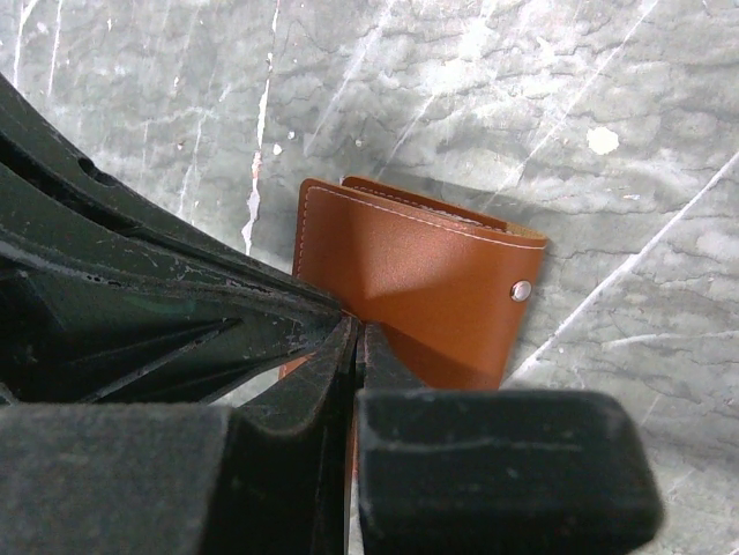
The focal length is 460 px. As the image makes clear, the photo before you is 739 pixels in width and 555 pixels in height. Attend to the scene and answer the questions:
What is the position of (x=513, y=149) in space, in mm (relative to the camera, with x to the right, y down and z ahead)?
(40, -36, 133)

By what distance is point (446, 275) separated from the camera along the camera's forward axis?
0.440ft

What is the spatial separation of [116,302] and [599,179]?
0.128 meters

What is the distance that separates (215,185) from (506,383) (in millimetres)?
140

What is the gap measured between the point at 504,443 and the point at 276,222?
0.160 m

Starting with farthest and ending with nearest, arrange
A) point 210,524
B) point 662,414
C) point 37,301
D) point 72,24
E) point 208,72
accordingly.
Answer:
point 72,24 > point 208,72 > point 662,414 > point 37,301 > point 210,524

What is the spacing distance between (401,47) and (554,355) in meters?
0.107

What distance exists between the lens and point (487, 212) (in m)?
0.141

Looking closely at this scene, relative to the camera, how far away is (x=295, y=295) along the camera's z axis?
0.445 ft

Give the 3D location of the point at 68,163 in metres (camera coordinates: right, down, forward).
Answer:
(-0.071, -0.026, 0.104)

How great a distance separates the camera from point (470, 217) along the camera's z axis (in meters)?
0.140

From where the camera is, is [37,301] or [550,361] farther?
[550,361]

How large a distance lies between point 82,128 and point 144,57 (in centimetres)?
6.1

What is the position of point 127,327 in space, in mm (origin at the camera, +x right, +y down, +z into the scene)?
(-63, 13, 114)

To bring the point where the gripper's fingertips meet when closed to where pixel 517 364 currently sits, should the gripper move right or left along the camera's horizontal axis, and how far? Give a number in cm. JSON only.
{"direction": "right", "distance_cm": 4.9}

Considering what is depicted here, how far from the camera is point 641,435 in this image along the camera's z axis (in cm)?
13.5

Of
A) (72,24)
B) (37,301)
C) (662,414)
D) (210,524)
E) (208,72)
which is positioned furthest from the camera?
(72,24)

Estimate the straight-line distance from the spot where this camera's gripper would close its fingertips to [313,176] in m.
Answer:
0.060

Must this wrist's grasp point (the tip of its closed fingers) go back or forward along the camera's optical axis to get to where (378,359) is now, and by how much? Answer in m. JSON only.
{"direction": "back", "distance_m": 0.043}

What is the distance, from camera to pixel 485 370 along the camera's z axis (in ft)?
0.458

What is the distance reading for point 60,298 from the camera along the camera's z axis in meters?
0.100

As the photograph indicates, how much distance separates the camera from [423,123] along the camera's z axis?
144 millimetres

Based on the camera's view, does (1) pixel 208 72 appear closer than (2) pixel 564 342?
No

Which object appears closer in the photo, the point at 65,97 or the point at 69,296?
the point at 69,296

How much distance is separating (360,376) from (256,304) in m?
0.042

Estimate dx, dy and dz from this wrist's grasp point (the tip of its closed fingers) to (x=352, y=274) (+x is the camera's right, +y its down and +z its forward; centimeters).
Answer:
(-0.5, -1.7, 0.0)

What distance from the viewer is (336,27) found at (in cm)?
15.0
